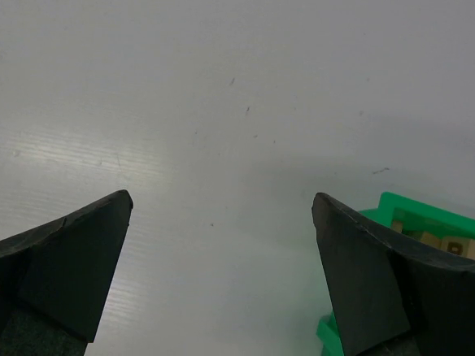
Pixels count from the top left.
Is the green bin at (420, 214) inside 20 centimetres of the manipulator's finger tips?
yes
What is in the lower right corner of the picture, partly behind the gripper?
A green container with tan items inside
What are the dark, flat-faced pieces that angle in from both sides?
The gripper's fingers
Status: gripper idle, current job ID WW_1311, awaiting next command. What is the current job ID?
WW_1311
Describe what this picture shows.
Two black gripper fingers are held open over a scuffed pale surface, with part of a green container holding tan items at the lower right.
